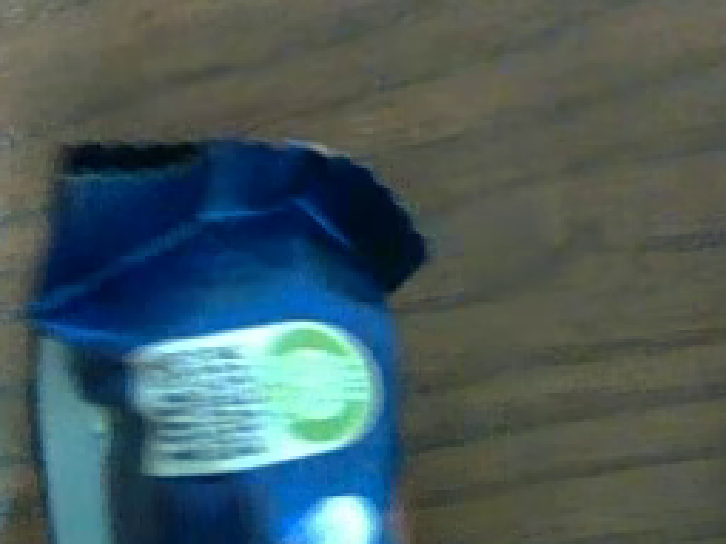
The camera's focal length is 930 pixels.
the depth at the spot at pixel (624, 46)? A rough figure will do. Approximately 10 centimeters
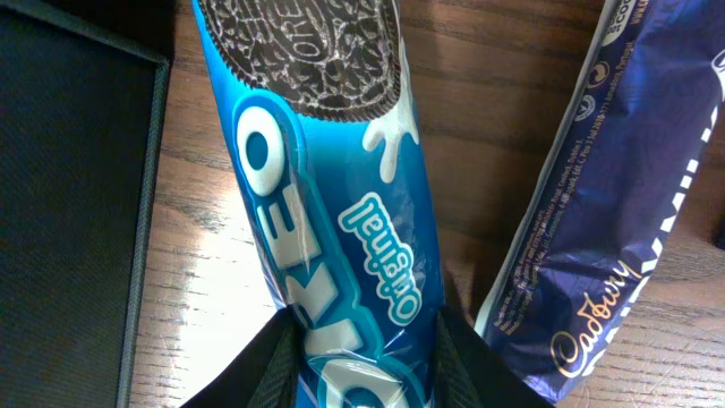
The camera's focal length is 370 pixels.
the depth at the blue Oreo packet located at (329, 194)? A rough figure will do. Approximately 7 centimeters
